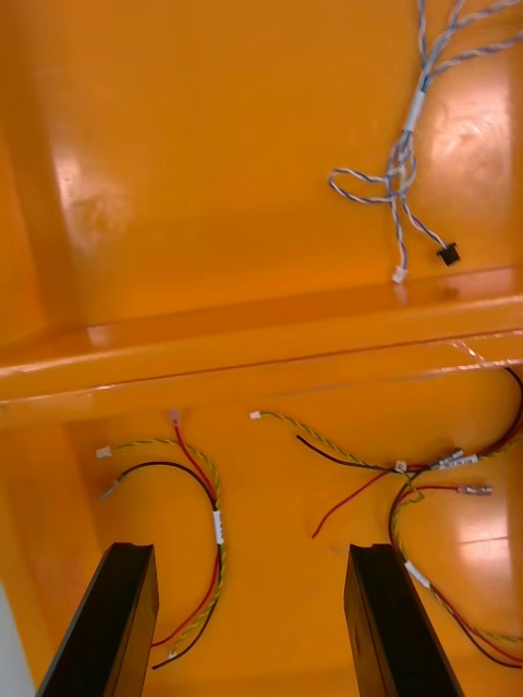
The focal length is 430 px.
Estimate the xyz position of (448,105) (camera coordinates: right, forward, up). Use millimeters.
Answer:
(102, 221, 126)

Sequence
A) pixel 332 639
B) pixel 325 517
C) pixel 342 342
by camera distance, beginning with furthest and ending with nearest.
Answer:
pixel 332 639
pixel 325 517
pixel 342 342

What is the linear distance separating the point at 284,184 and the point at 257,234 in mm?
30

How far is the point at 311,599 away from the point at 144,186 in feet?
0.919

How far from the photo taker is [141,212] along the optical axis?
0.771ft

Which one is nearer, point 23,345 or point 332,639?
point 23,345

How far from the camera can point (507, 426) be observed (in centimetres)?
25.9

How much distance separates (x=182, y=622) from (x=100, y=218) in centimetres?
26.8

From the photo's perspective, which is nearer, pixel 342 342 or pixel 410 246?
pixel 342 342

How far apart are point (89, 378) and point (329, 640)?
250 millimetres

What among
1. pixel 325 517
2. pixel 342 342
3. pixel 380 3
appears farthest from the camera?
pixel 325 517

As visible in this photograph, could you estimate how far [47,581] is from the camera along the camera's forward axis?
0.223 m

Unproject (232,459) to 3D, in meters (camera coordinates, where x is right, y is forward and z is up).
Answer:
(-0.012, 0.265, -0.068)

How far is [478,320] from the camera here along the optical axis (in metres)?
0.183

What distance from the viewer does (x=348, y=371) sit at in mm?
188

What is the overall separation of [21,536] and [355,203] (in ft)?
0.792

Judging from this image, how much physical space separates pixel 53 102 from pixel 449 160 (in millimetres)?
211

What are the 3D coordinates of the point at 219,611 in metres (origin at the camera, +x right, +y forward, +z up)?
(-0.022, 0.290, -0.179)

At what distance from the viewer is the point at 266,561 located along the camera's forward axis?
281 mm

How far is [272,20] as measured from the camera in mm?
213

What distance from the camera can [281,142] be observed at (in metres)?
0.226

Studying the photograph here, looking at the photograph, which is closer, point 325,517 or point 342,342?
point 342,342

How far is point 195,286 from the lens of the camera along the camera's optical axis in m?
0.244
